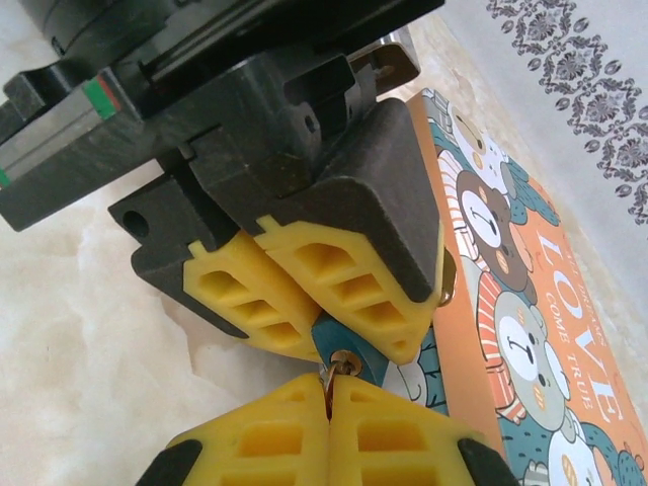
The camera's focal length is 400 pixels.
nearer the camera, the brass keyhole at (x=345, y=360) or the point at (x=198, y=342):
The brass keyhole at (x=345, y=360)
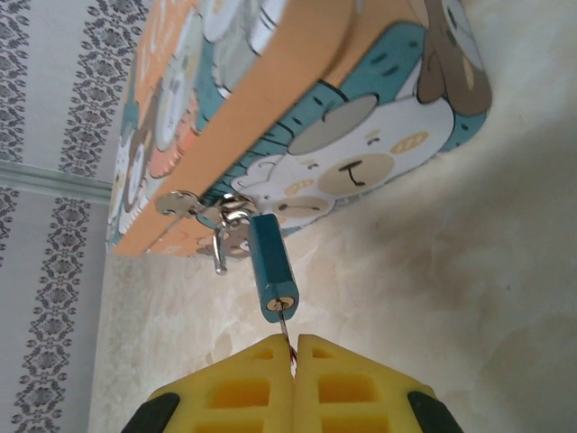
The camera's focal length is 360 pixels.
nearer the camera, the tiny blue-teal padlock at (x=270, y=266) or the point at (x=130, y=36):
The tiny blue-teal padlock at (x=270, y=266)
